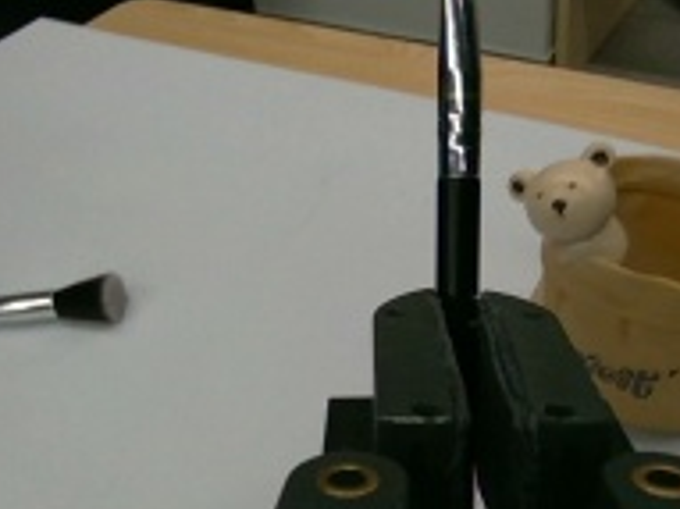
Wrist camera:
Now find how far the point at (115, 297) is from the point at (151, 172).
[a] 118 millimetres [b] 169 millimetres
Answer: a
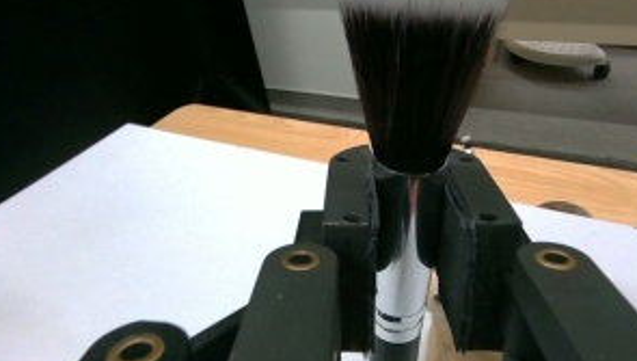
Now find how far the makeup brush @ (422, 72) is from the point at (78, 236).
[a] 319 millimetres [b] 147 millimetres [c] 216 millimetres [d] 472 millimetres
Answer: d
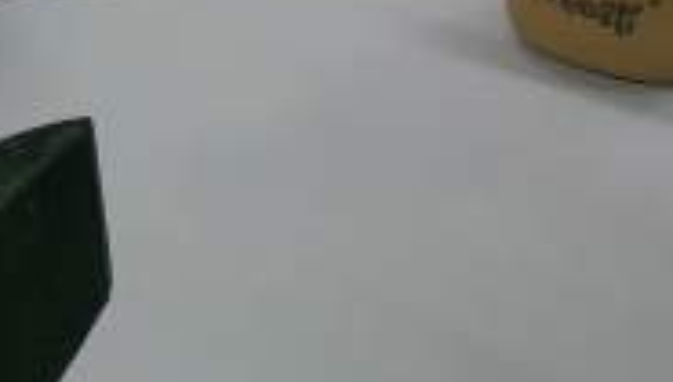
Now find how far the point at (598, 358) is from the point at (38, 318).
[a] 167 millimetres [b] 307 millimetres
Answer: a
